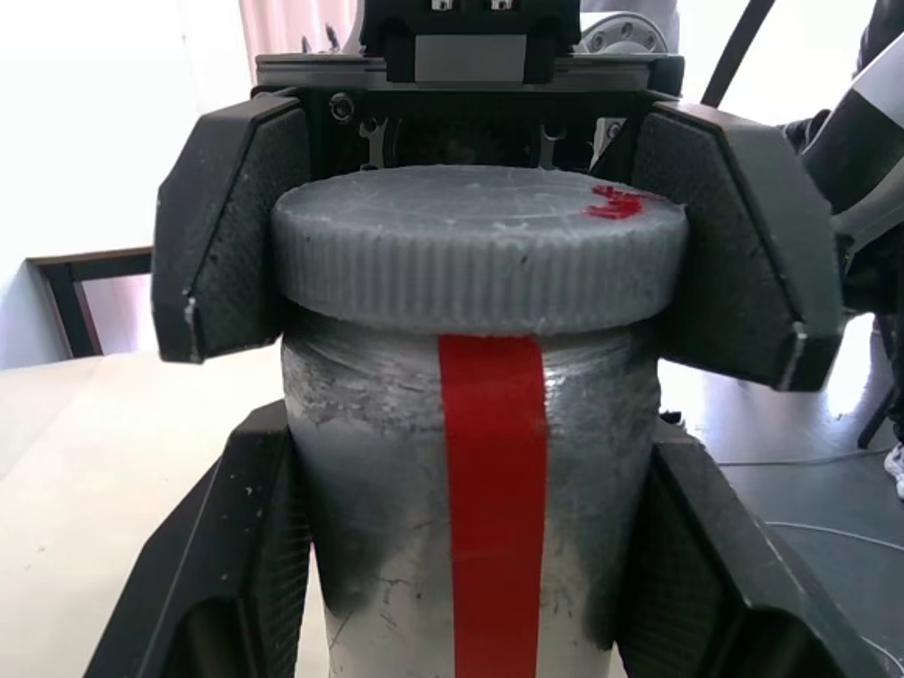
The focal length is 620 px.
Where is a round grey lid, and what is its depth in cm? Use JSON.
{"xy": [465, 250], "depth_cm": 5.5}
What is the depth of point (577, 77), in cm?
10.2
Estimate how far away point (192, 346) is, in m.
0.055
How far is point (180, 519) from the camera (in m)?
0.067
